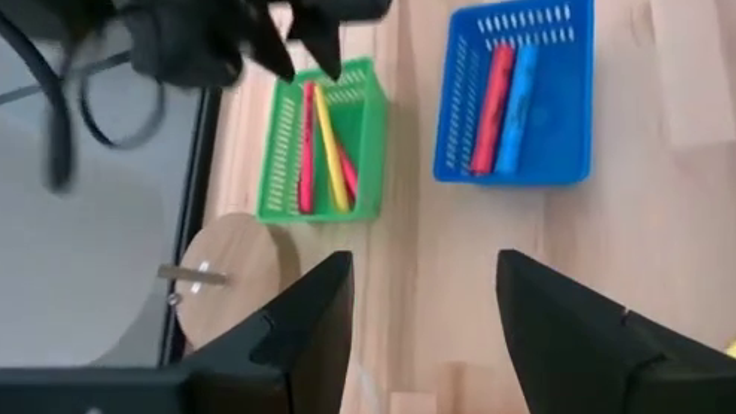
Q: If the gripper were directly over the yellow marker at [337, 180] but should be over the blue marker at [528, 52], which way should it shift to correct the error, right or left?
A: right
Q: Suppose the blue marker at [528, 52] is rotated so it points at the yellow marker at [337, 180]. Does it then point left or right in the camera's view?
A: left
